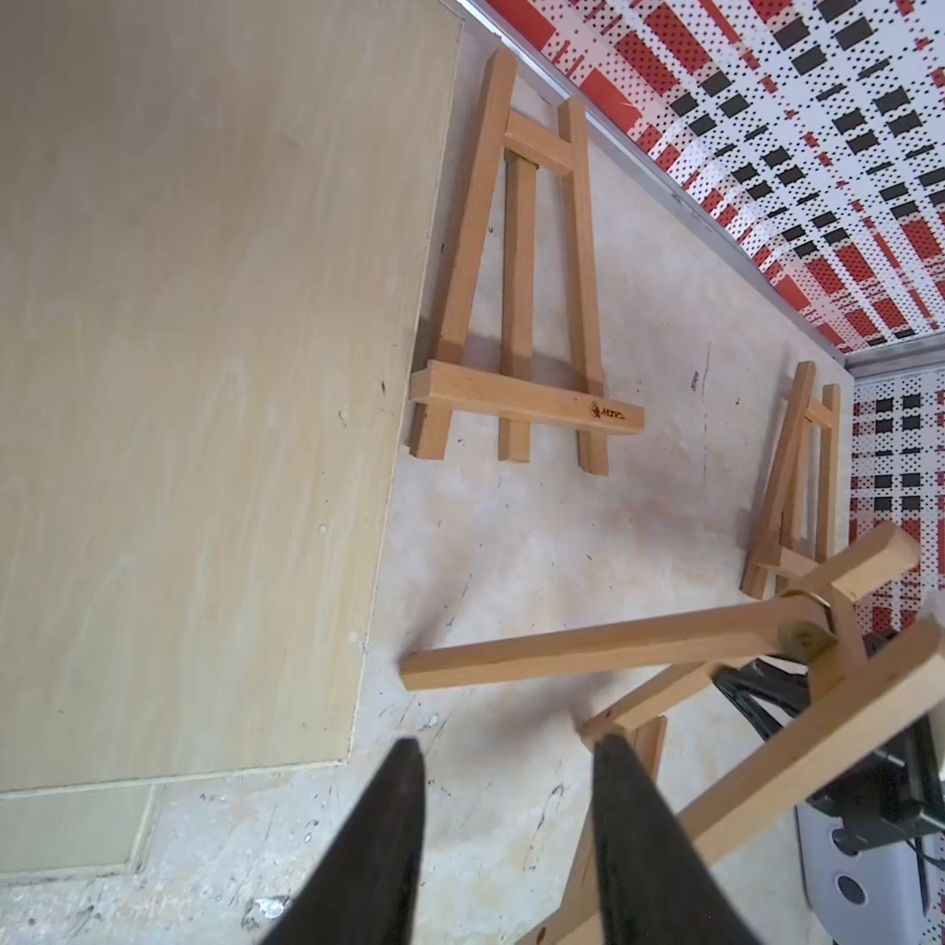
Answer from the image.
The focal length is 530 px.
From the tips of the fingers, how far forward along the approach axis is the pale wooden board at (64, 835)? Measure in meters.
0.073 meters

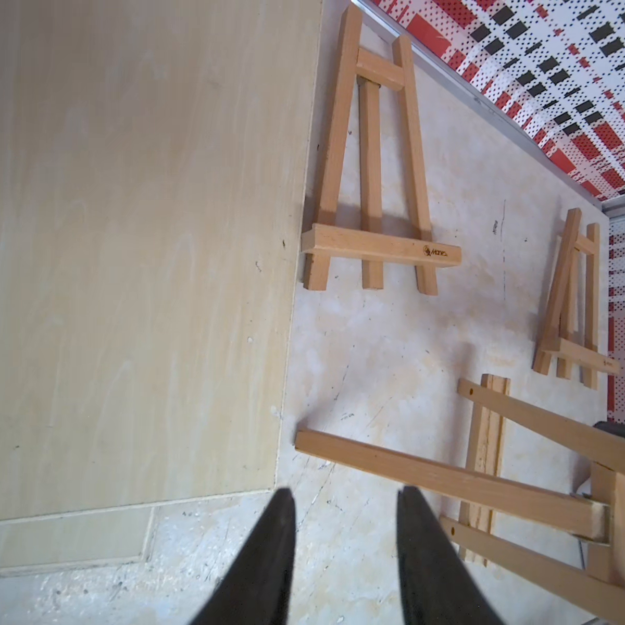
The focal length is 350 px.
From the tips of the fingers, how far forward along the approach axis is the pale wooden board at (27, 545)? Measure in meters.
0.071 meters

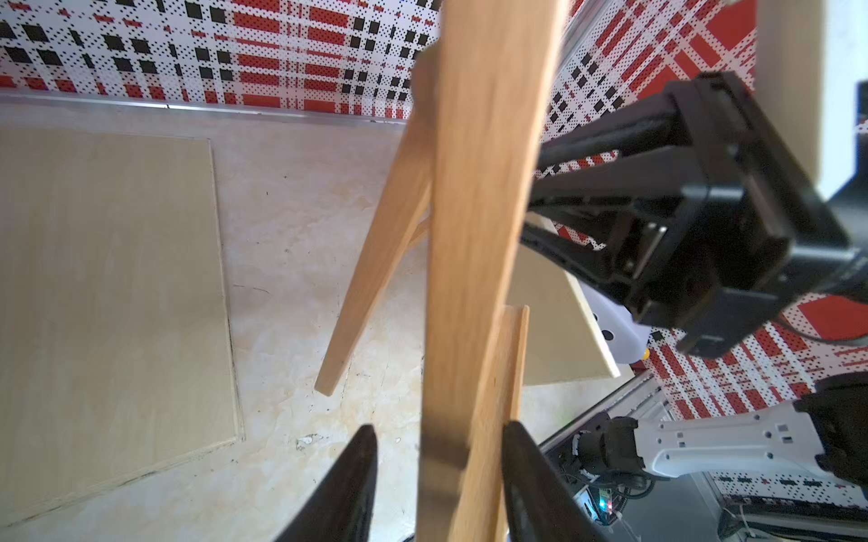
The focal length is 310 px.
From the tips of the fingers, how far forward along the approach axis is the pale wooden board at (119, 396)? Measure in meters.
0.185 meters

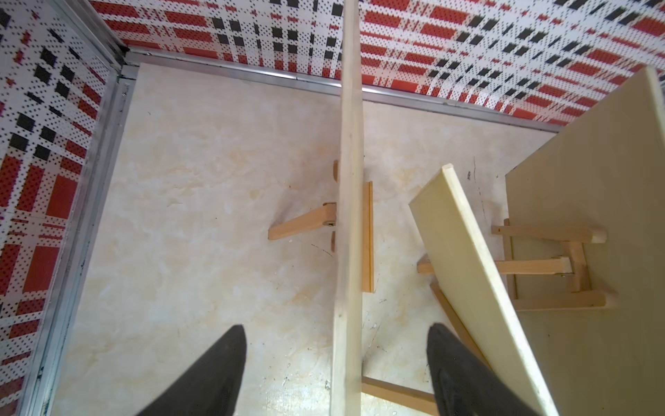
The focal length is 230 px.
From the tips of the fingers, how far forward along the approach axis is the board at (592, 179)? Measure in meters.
0.213 meters

